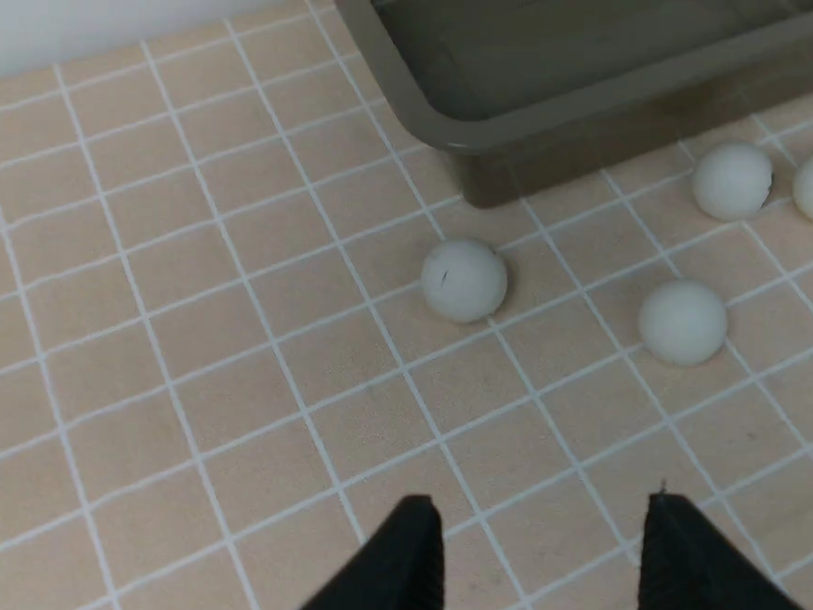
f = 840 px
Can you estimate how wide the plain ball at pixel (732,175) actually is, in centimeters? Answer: Something like 3.8 centimeters.
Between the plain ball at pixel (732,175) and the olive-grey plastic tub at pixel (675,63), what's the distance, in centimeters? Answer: About 6.8 centimeters.
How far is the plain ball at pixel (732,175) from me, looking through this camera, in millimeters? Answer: 408 millimeters or so.
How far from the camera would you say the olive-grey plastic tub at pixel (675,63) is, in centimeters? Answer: 36.6 centimeters or so.
